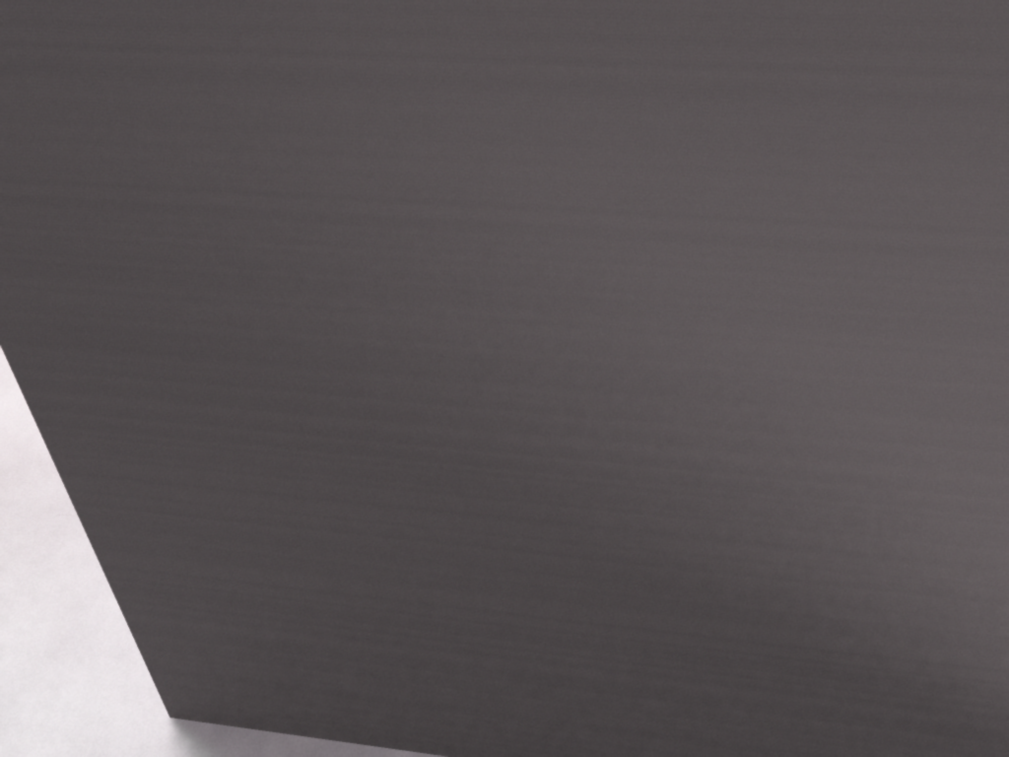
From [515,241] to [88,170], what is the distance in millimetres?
71

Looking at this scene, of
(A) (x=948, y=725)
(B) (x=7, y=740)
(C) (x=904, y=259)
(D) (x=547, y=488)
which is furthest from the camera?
(B) (x=7, y=740)

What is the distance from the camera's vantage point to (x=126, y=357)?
0.169m

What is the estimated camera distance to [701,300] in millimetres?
141

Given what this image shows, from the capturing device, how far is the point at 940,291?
0.134 m

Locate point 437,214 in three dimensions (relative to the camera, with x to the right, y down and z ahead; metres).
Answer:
(-0.011, -0.026, 0.140)

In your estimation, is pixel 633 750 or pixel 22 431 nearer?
pixel 633 750

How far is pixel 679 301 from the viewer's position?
0.142 metres

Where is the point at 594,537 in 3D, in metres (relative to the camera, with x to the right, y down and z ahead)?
(0.018, 0.032, 0.179)

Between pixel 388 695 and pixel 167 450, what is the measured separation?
8.8 centimetres

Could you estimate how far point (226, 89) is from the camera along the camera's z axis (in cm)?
13.2

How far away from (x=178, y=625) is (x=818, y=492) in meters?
0.156

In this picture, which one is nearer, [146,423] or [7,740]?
[146,423]

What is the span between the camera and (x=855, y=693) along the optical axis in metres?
0.196

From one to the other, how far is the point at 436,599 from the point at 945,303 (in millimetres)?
121

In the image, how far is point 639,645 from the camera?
0.649 feet

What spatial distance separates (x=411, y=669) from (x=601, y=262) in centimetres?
12.4

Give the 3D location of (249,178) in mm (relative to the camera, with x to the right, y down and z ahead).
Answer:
(-40, -32, 141)

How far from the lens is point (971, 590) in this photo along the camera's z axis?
0.171 m

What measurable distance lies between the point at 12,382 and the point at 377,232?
0.300 metres

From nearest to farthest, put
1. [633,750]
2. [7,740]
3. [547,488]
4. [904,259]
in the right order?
[904,259] → [547,488] → [633,750] → [7,740]

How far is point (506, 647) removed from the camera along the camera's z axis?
20.6cm
